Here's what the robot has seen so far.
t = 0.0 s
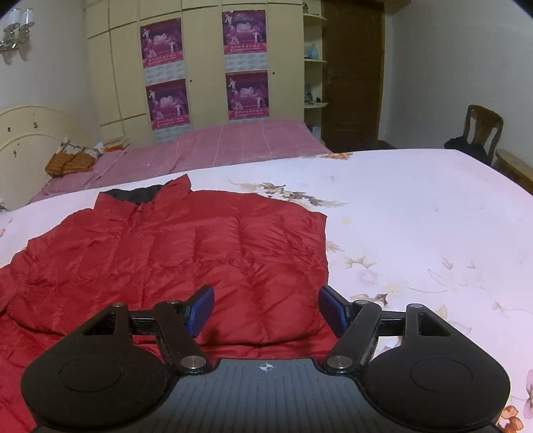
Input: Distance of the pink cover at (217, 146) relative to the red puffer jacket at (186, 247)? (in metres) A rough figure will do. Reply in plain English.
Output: 1.3 m
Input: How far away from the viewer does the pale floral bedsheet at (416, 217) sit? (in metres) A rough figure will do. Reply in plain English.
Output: The camera is 0.4 m from the pale floral bedsheet at (416, 217).
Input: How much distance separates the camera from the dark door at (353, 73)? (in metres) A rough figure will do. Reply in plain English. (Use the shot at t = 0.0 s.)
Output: 2.4 m, roughly.
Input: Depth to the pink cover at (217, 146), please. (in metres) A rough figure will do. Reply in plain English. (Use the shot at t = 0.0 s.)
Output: Around 1.4 m.
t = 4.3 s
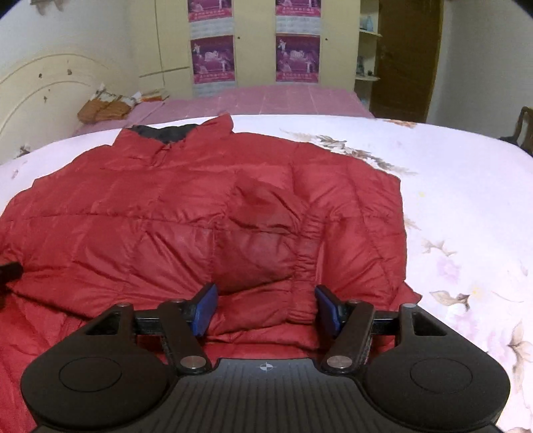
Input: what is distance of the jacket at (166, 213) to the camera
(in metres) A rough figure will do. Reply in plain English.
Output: Close to 0.2 m.
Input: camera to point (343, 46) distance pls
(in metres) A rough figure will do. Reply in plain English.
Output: Close to 1.7 m.
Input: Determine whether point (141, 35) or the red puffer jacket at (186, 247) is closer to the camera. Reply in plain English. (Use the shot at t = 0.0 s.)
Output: Pretty sure it's the red puffer jacket at (186, 247).
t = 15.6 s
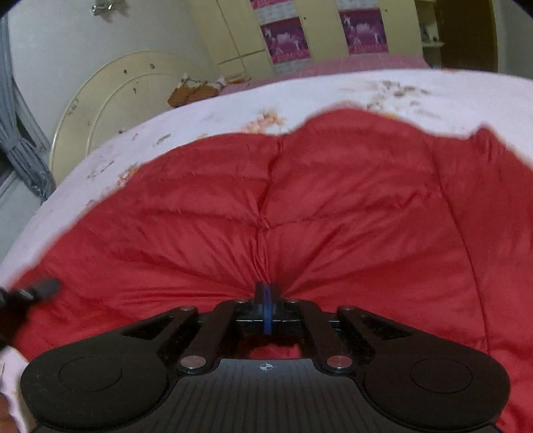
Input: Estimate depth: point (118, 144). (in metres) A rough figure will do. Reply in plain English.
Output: 0.7 m or so.
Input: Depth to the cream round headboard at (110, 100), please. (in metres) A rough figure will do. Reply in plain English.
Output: It's about 1.1 m away.
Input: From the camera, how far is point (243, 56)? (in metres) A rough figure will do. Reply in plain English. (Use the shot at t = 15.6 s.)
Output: I'd estimate 2.1 m.
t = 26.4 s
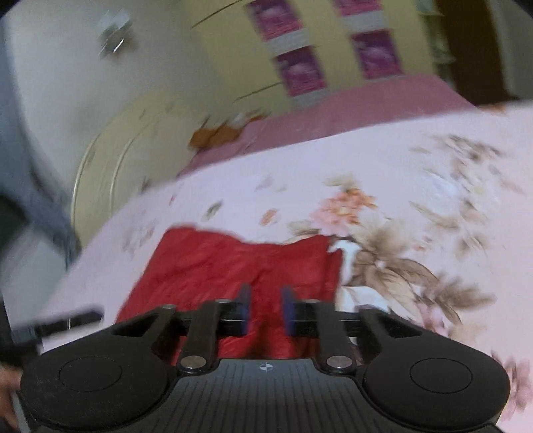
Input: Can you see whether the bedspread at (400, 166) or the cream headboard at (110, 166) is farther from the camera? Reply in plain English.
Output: The cream headboard, I'd say.
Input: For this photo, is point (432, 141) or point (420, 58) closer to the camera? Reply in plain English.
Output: Point (432, 141), it seems.
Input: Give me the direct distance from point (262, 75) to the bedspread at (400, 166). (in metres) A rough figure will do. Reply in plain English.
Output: I get 2.2 m.
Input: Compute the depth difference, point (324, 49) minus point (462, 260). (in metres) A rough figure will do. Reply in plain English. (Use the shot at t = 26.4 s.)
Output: Point (324, 49) sits 1.6 m further back.
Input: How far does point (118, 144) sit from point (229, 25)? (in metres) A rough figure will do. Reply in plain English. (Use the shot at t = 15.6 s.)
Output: ~2.0 m
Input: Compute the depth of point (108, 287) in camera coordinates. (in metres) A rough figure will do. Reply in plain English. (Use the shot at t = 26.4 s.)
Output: Roughly 0.5 m from the viewpoint.
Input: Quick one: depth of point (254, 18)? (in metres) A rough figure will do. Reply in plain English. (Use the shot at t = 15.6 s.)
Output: The depth is 1.7 m.
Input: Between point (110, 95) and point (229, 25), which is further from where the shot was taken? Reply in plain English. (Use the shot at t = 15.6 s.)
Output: The more distant is point (229, 25).
